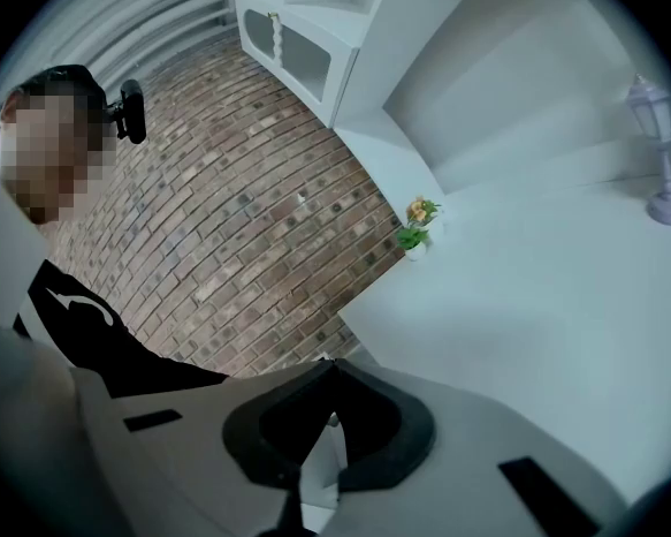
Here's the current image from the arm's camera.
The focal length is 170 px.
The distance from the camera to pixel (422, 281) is 14 inches.
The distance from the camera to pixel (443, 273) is 13 inches.
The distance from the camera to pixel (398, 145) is 21 inches.
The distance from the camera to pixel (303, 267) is 25 inches.
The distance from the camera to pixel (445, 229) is 19 inches.
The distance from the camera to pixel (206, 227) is 21 inches.
